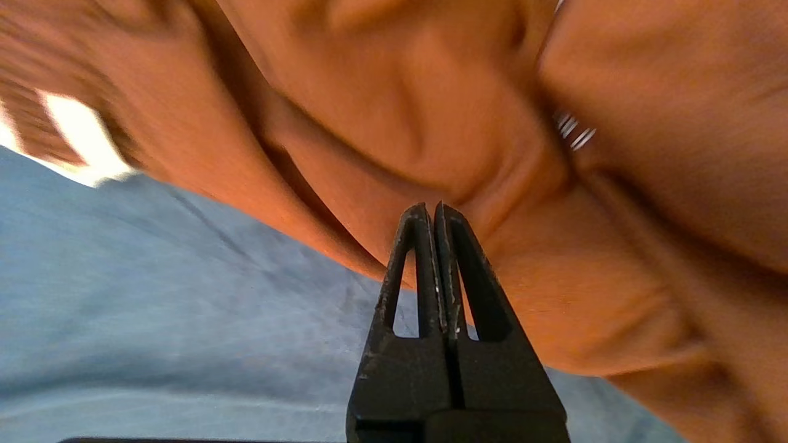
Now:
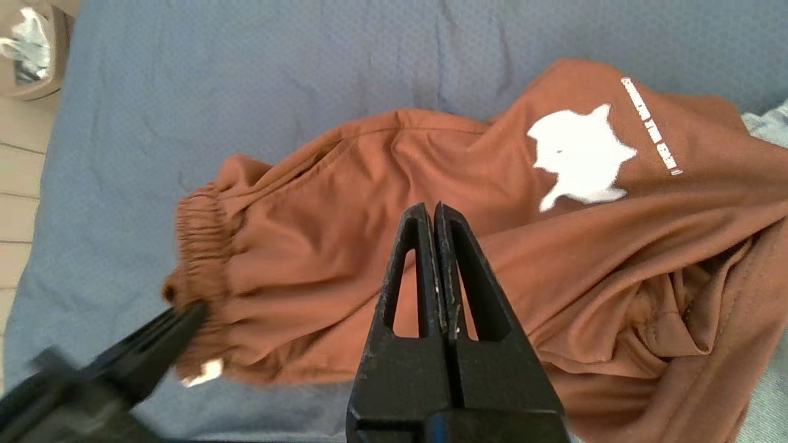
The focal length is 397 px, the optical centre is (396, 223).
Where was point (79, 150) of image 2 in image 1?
out of view
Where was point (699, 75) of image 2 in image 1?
out of view
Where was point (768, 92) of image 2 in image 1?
out of view
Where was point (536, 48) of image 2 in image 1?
out of view
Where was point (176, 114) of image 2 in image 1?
out of view
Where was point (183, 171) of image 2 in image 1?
out of view
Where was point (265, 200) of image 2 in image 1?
out of view
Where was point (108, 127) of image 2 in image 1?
out of view
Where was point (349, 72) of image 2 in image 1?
out of view
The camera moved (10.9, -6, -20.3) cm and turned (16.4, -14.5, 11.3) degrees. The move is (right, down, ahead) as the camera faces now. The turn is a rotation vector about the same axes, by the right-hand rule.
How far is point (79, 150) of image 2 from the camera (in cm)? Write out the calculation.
Match in image 1: out of view, so can't triangulate
Depth by eye ~ 45.5 cm
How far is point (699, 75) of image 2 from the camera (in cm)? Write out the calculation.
Match in image 1: out of view, so can't triangulate
Depth by eye ~ 28.1 cm
